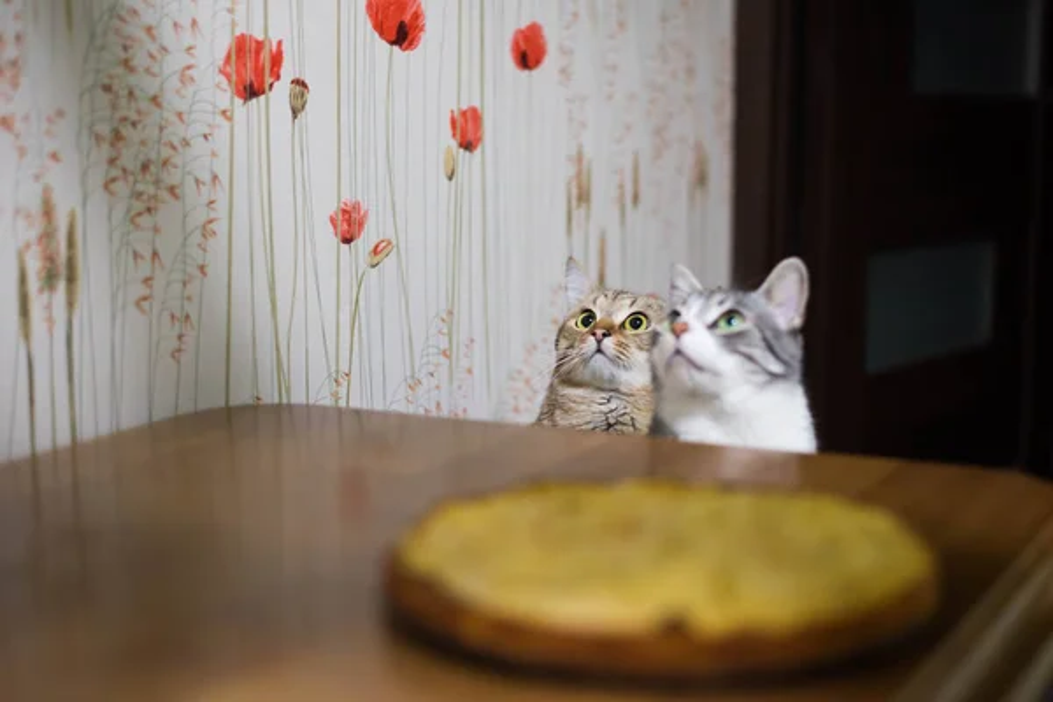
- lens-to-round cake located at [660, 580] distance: 0.985 m.
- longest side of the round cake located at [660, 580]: 0.286 m.
